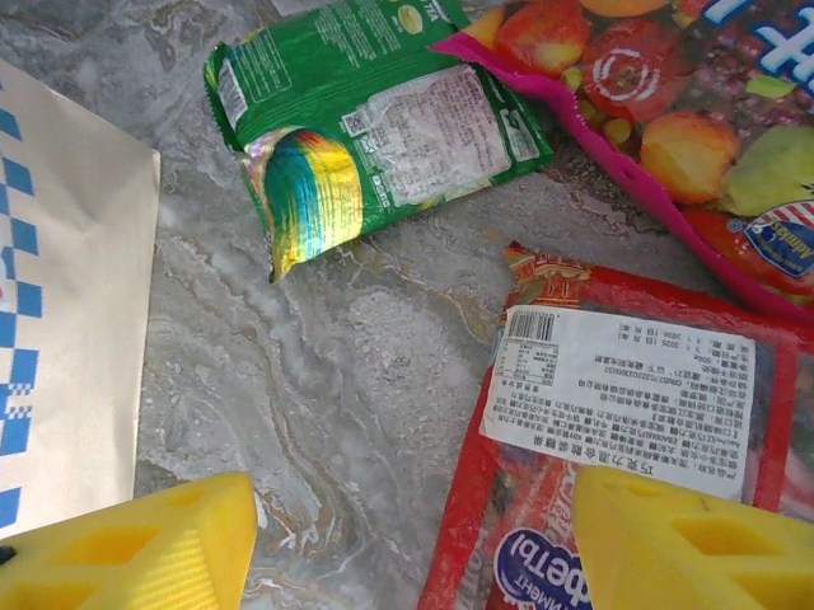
Prompt: Give the lateral move that would center the gripper on the fruit-print packet at (636, 115). (Unit: mm)
Response: 95mm to the right

Prompt: Give the lateral move that would center the gripper on the red packet at (636, 420). (Unit: mm)
Response: 85mm to the right

Prompt: Give the lateral move that would center the gripper on the green packet at (369, 140). (Unit: mm)
Response: 19mm to the left

Prompt: After a 70mm push forward along its pointing axis, is the end effector still shy of the fruit-print packet at (636, 115)? Yes or no?
Response: Yes

Prompt: How much farther forward along the tool axis is the green packet at (369, 140) than the fingertips in mm?
Response: About 180mm

Prompt: Still short of the red packet at (636, 420) after the jaws advance 100mm straight ahead? Yes or no?
Response: No

